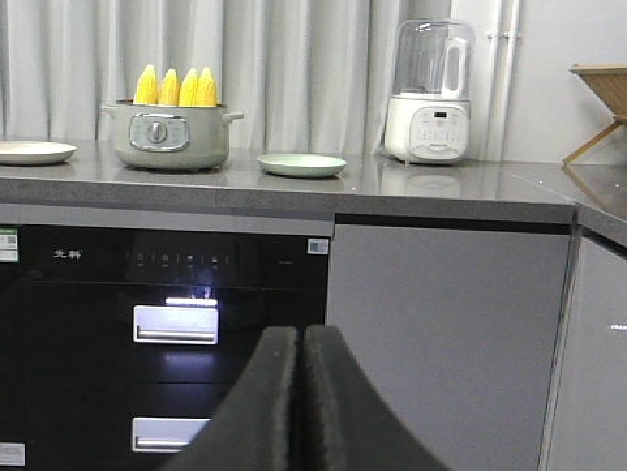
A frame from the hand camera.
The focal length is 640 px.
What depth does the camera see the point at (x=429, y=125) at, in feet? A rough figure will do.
about 5 feet
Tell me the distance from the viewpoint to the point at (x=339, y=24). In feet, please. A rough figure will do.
about 6 feet
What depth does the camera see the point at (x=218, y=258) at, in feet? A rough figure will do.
about 4 feet
